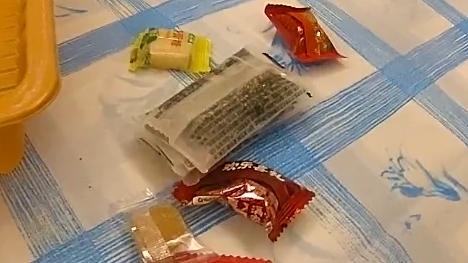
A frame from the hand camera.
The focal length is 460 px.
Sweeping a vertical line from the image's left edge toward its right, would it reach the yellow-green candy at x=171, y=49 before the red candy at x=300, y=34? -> Yes.
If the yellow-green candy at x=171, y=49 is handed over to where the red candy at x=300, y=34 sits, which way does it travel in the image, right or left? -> Right.
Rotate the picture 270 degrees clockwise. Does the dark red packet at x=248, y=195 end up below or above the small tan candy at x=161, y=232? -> Above.
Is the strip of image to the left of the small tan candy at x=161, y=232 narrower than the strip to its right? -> Yes.
